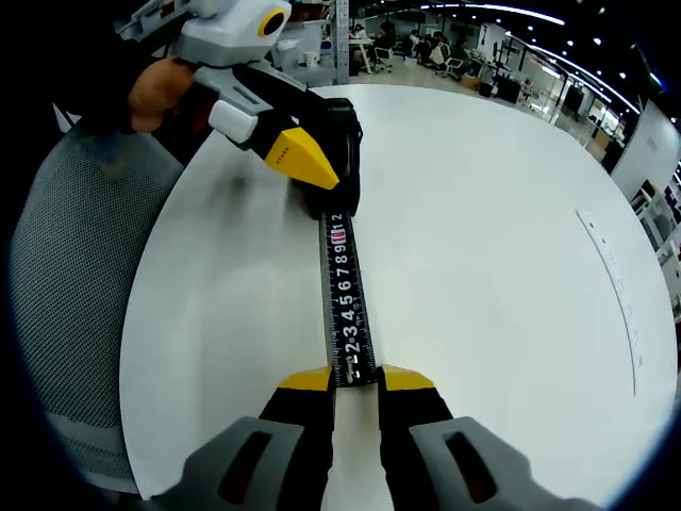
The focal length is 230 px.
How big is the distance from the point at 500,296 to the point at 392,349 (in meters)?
0.10

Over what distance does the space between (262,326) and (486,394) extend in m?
0.16

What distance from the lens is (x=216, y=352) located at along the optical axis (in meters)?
0.13

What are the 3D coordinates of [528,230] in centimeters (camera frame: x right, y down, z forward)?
(19.0, -3.3, 18.1)

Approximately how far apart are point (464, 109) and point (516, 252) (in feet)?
1.24

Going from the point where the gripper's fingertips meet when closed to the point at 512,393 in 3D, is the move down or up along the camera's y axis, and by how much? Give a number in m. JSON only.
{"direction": "down", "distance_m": 0.031}

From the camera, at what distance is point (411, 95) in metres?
0.38

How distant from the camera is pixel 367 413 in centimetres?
11.1

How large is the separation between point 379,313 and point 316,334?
0.141 ft

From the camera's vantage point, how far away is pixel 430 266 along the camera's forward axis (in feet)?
0.53

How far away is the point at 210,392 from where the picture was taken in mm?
114

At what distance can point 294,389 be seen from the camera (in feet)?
0.27

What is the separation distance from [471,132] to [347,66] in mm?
732

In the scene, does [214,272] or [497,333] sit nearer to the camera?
[497,333]

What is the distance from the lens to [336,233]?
0.16 meters

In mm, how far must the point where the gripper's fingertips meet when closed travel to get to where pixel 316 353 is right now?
25

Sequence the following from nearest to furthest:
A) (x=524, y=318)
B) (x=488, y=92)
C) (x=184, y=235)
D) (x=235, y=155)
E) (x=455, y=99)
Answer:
(x=524, y=318) < (x=184, y=235) < (x=235, y=155) < (x=455, y=99) < (x=488, y=92)

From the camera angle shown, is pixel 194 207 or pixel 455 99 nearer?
pixel 194 207

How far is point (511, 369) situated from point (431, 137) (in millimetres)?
290

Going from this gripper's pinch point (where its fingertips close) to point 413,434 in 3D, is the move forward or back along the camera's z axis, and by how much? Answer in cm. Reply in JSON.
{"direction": "back", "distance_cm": 7.3}

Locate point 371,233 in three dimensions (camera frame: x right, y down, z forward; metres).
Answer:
(0.019, -0.022, 0.178)

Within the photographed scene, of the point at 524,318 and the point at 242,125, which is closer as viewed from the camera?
the point at 242,125

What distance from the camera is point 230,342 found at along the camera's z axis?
13.4cm

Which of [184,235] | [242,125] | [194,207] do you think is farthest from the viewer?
[194,207]

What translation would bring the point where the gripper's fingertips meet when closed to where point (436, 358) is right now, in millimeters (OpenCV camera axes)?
(53, 0, 2)

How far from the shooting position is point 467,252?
167mm

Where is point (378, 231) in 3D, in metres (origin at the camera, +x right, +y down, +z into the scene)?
(0.025, -0.024, 0.179)
